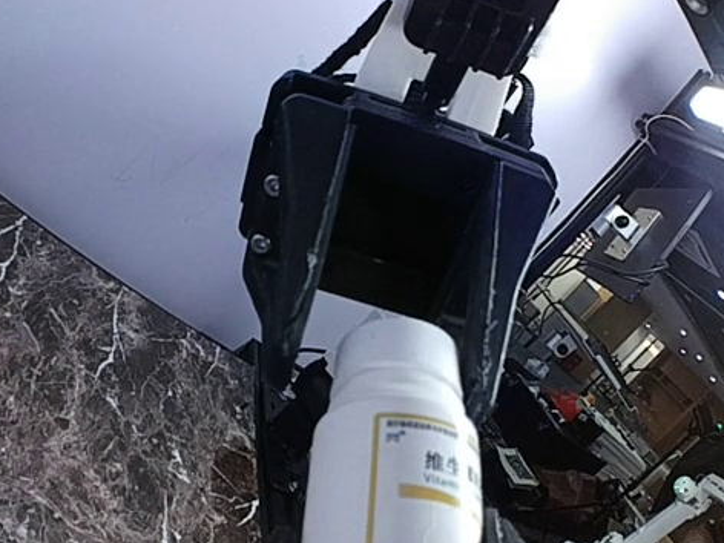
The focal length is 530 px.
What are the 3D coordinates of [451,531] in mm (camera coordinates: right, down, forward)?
(14, 42, 77)

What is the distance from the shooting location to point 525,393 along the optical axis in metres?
3.712

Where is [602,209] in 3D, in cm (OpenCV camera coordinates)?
(42.2, -10.9, 85.8)

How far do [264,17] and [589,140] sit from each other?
554 mm

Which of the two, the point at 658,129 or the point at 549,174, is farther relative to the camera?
the point at 658,129

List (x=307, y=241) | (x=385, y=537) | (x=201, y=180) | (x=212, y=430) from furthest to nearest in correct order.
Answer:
1. (x=201, y=180)
2. (x=212, y=430)
3. (x=307, y=241)
4. (x=385, y=537)

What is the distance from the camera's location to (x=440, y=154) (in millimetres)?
160

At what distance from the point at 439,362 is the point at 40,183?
2.521 feet

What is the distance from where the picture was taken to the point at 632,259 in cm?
79.3

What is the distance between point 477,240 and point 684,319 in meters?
6.960

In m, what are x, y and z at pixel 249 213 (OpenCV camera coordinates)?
(-0.038, -0.019, 0.175)

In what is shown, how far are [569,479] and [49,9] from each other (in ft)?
12.624

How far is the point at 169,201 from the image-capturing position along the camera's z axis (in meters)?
0.733

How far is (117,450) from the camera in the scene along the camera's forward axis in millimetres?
470

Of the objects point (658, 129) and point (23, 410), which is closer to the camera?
point (23, 410)

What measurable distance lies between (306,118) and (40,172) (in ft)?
2.317

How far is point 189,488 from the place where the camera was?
1.650ft

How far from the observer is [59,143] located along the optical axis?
0.659 m

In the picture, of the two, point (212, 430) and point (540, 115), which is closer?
point (212, 430)

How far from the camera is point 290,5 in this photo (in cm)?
64.4

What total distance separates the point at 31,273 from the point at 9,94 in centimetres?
28.0

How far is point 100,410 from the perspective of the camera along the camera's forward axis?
1.613 feet

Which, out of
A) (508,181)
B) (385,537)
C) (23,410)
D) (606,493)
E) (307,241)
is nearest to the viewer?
(385,537)
